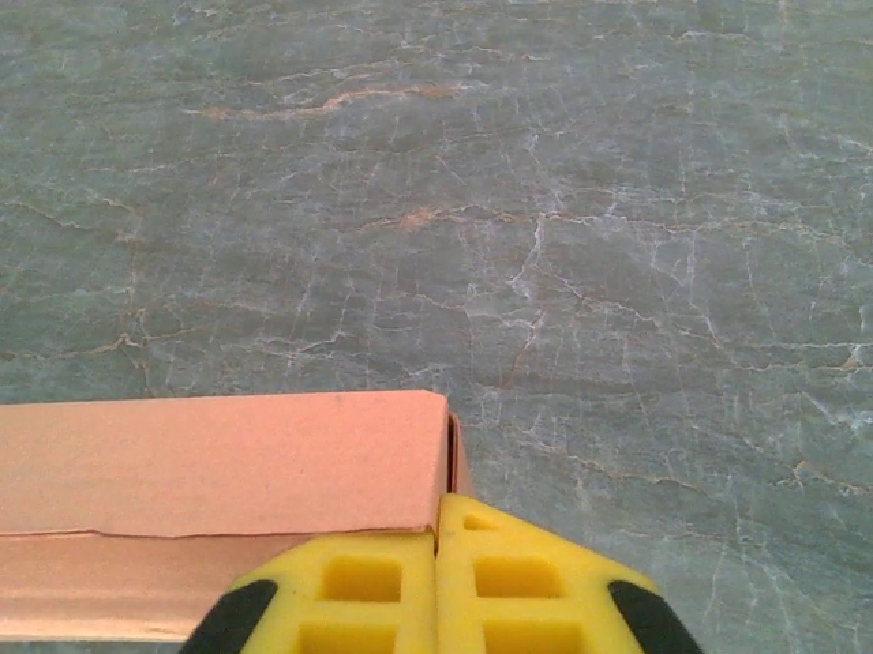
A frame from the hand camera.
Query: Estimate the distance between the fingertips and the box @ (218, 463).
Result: Around 1.6 inches to the box @ (218, 463).
